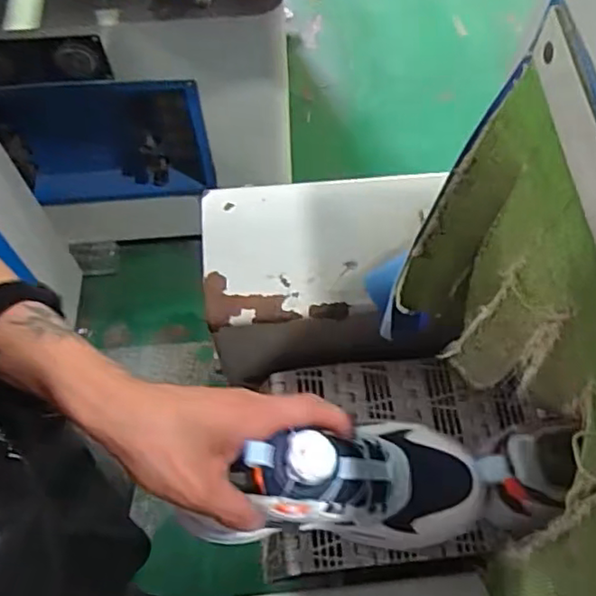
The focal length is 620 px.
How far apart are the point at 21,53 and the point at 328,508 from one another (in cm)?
102.6

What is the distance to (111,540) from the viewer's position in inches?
21.28

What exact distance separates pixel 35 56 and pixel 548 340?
1067mm

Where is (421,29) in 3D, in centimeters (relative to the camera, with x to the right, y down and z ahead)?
(38.4, -83.4, 194.4)

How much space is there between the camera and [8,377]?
37.8cm

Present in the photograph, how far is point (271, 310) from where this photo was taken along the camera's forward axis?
449 mm

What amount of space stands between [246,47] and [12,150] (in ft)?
1.826

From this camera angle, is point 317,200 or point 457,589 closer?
point 457,589

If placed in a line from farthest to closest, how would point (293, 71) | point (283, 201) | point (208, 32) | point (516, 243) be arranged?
point (293, 71) > point (208, 32) > point (283, 201) > point (516, 243)

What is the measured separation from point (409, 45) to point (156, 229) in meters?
1.010

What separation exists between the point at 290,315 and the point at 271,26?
2.593ft

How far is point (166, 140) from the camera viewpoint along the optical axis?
4.482ft

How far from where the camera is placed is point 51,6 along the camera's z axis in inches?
41.91

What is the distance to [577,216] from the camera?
11.44 inches

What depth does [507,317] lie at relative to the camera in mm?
366

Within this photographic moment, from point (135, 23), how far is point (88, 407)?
2.962ft

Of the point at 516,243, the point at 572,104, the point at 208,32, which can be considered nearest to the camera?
the point at 572,104

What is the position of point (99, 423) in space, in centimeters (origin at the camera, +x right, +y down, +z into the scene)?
(-10.9, 6.9, 34.4)

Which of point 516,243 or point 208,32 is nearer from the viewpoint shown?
point 516,243

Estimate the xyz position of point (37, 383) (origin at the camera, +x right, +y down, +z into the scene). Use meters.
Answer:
(-0.149, 0.049, 0.361)

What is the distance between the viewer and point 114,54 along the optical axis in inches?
43.78

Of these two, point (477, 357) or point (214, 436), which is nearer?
point (214, 436)

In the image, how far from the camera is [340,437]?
0.382 meters
